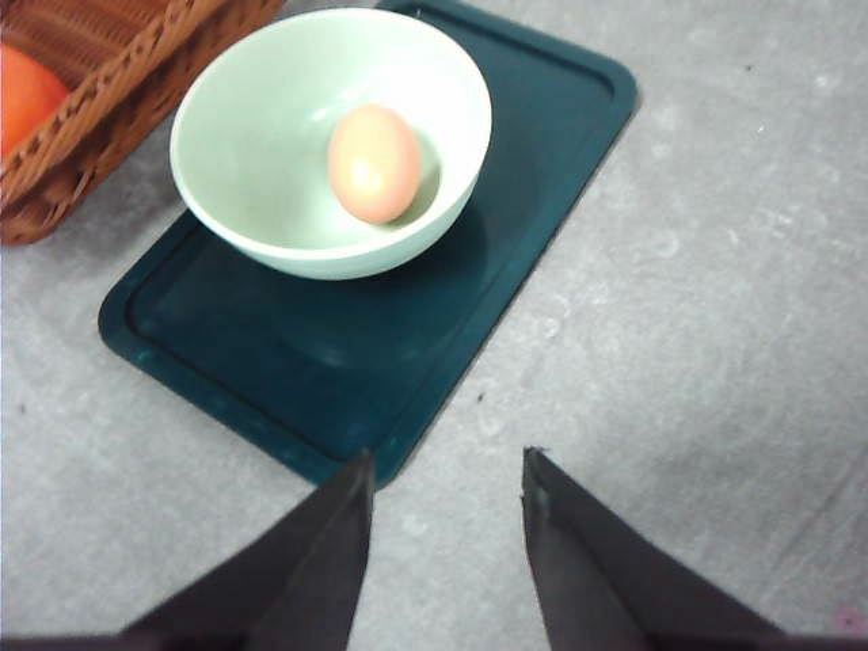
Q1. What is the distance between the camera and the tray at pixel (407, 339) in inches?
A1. 11.0 inches.

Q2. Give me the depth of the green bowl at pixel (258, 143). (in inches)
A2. 11.7 inches.

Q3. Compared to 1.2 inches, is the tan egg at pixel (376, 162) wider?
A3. Yes.

